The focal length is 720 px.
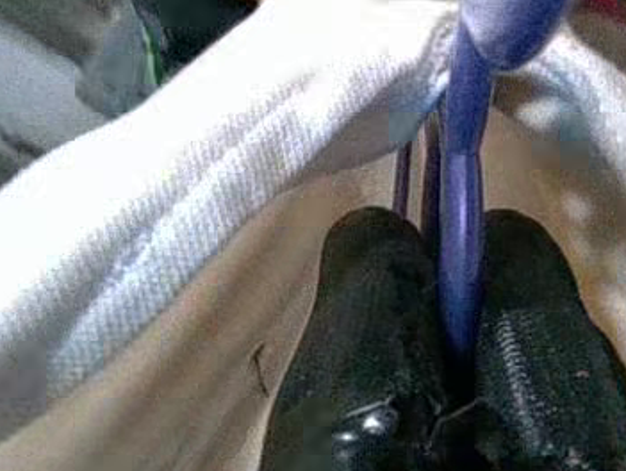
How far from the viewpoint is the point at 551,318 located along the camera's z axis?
0.222 feet

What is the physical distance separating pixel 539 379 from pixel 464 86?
2.9 cm

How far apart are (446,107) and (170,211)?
30 millimetres

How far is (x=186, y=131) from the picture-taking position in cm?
7.3

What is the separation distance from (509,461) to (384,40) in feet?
0.16

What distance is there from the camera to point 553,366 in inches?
2.49

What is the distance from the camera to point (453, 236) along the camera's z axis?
7.3cm

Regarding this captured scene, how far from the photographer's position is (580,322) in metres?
0.07

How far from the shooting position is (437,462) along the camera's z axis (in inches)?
2.38

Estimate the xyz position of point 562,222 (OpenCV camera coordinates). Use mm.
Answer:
(35, -2, 99)

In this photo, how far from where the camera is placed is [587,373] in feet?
0.20

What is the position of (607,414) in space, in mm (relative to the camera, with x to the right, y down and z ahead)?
(25, 15, 59)

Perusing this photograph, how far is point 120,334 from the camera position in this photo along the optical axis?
2.89 inches

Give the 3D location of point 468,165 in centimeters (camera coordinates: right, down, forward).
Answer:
(1.6, -0.7, 7.4)

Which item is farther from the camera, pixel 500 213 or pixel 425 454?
pixel 500 213

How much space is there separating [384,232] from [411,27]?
2.5 centimetres

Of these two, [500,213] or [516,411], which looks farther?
[500,213]

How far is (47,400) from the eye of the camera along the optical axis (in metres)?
0.07

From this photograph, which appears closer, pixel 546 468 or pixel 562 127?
pixel 546 468
